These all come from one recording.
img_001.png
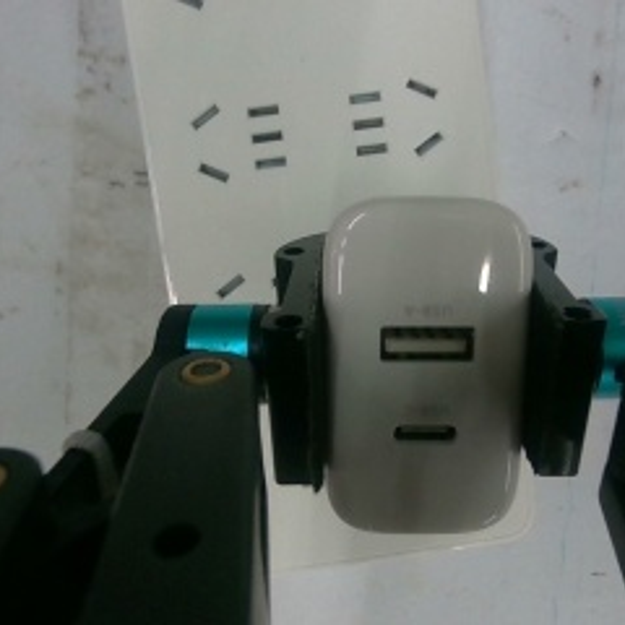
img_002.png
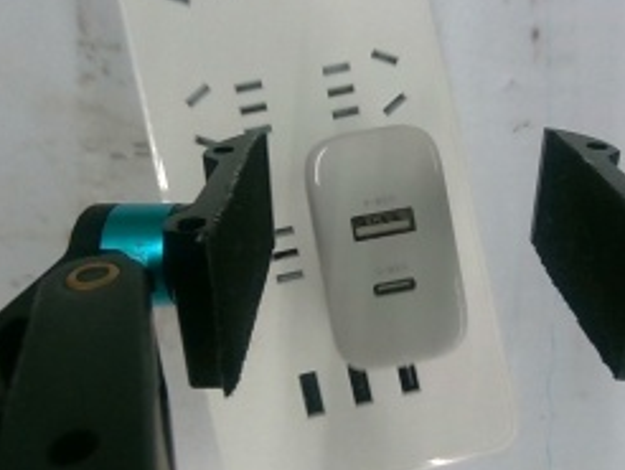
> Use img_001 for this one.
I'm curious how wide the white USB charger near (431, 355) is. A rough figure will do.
About 33 mm.
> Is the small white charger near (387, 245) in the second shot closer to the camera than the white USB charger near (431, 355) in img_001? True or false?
False.
